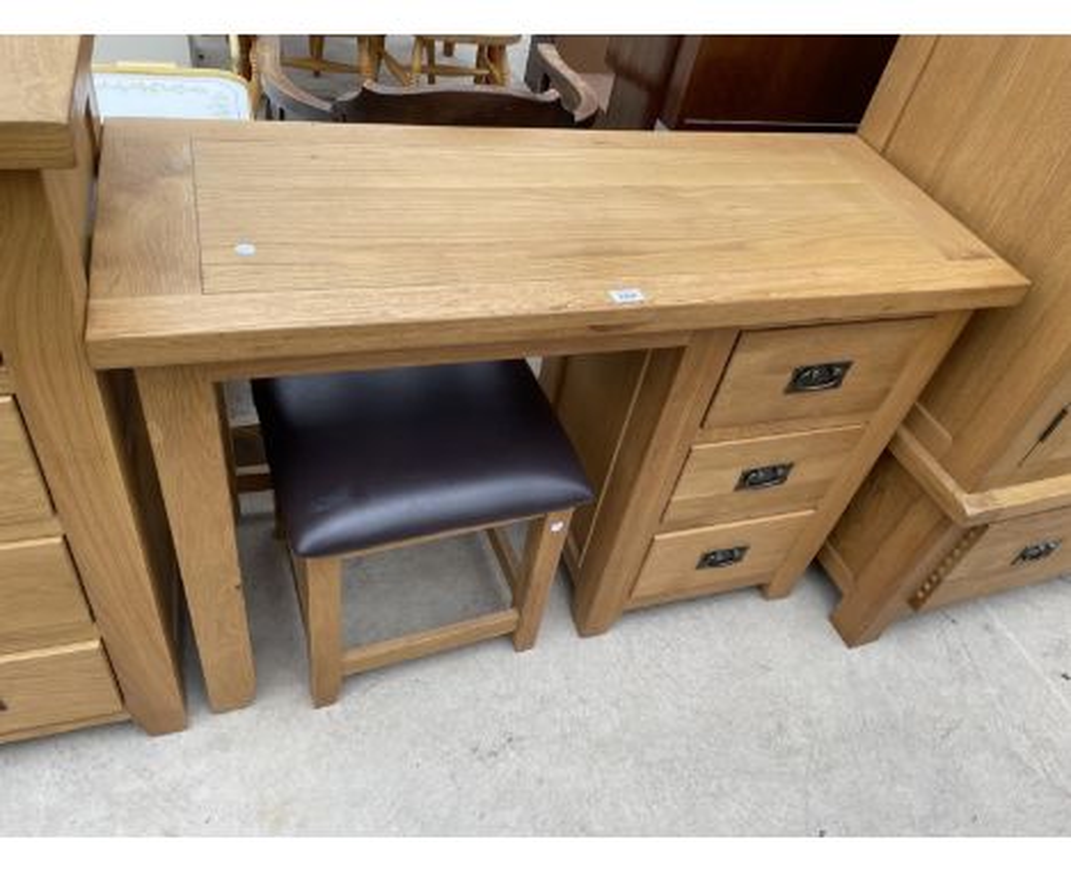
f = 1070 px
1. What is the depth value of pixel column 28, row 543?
54.5 inches
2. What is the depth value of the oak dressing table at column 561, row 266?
56.0 inches
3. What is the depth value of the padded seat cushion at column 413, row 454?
63.9 inches
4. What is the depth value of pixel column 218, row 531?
59.8 inches
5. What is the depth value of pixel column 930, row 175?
68.5 inches
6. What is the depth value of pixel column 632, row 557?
75.6 inches
